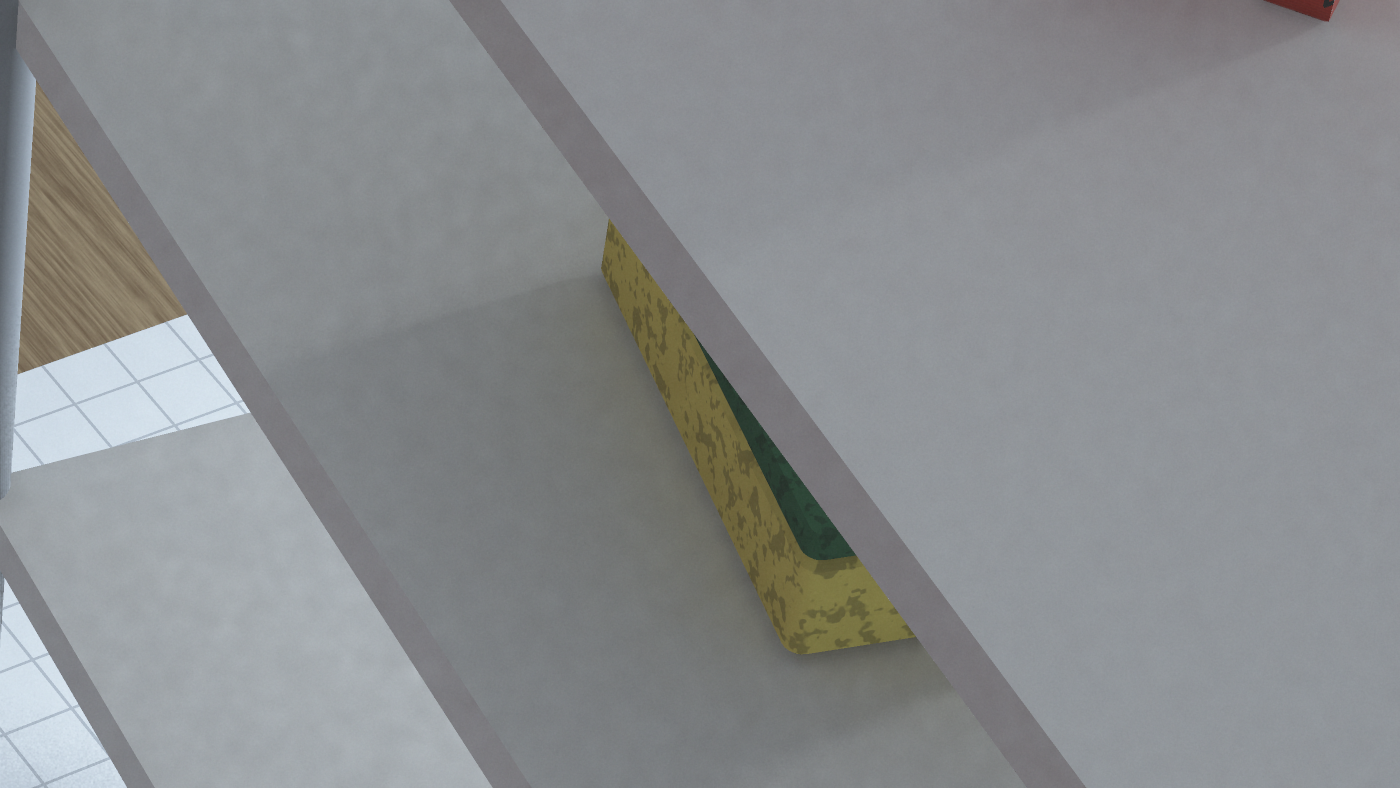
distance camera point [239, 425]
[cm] 116.4
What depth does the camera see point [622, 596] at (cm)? 94.6
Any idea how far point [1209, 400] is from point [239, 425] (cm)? 40.6
